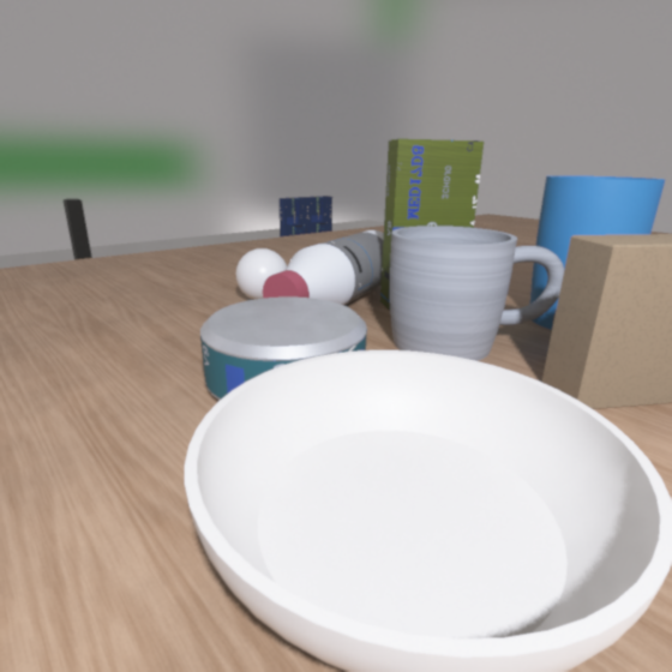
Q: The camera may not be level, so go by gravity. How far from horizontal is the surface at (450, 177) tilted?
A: 90 degrees
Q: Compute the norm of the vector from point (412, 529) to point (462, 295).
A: 14.1 cm
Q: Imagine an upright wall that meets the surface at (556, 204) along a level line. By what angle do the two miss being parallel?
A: 1 degree
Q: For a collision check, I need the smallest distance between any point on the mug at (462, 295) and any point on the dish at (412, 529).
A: 5.9 cm
